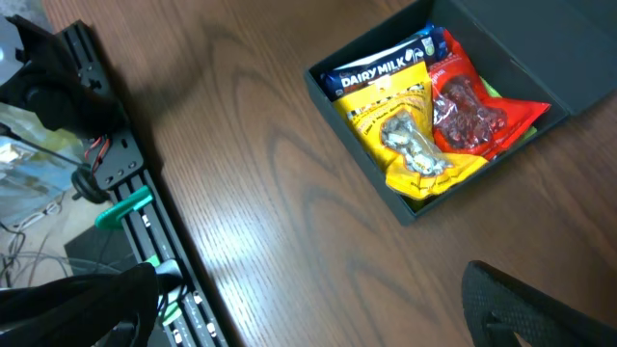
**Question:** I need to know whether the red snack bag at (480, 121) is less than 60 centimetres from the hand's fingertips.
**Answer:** yes

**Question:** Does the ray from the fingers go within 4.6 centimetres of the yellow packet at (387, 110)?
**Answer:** no

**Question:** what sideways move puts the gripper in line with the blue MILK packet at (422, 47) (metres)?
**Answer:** right by 0.127 metres

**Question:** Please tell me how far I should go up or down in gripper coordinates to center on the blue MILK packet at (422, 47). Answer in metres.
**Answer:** up by 0.054 metres

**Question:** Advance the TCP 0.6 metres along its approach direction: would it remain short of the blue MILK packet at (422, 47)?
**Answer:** no

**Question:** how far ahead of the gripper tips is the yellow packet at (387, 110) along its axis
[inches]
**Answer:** 9.7 inches

